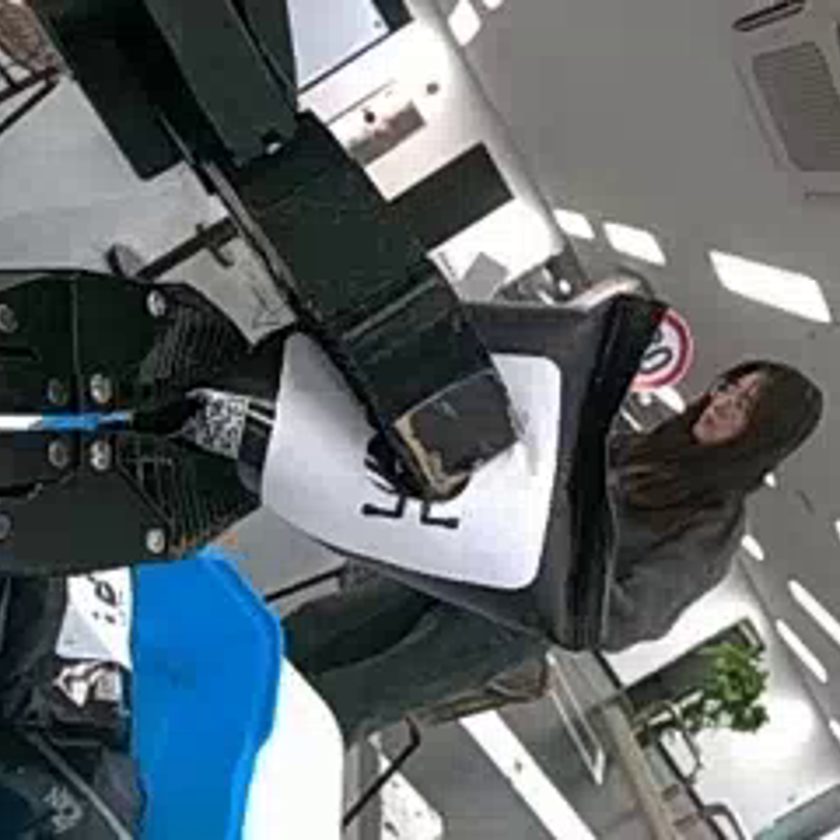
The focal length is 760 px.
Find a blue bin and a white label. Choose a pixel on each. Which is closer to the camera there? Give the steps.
Blue bin: pixel (204, 631), depth ≈ 56.0 cm
White label: pixel (96, 614), depth ≈ 39.8 cm
Depths: 39.8 < 56.0
Closer: white label
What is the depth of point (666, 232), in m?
5.153
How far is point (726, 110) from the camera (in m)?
3.582
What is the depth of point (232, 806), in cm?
43.0
